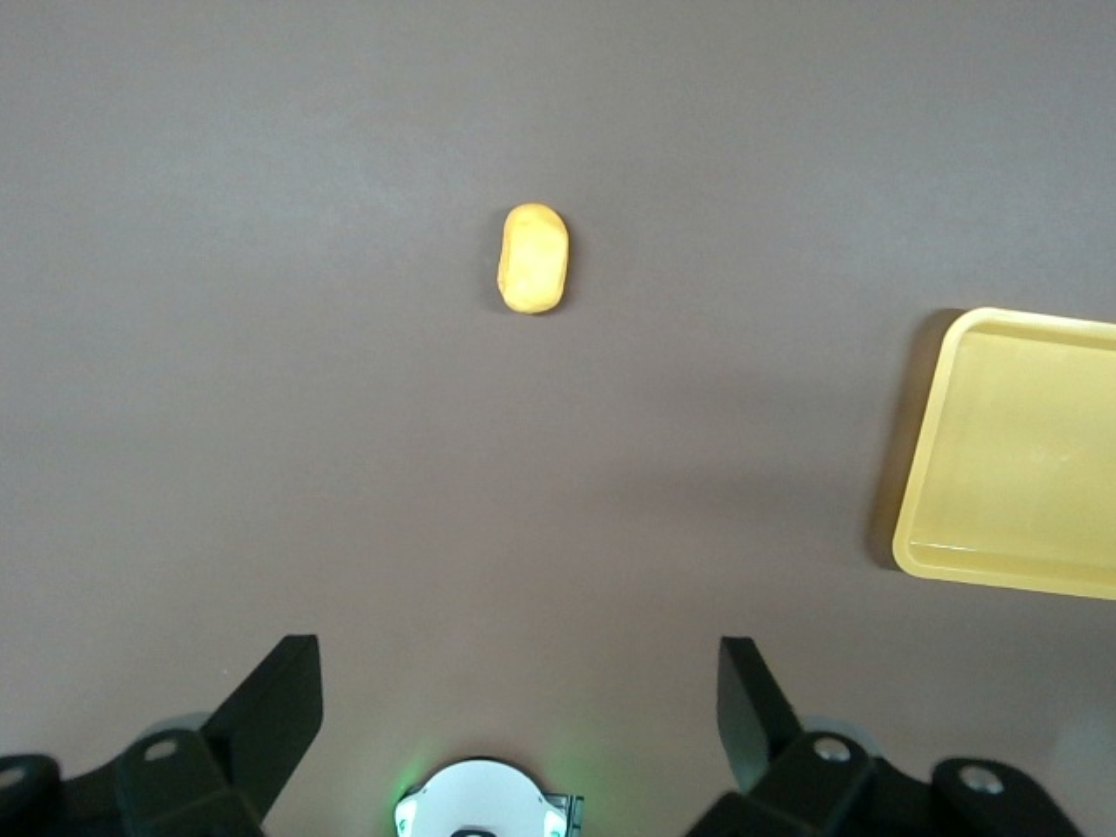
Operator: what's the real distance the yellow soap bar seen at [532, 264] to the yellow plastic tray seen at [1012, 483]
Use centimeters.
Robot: 50.9 centimeters.
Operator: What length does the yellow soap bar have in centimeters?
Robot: 9.2 centimeters.
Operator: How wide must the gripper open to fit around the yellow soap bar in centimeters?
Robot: 5.5 centimeters.
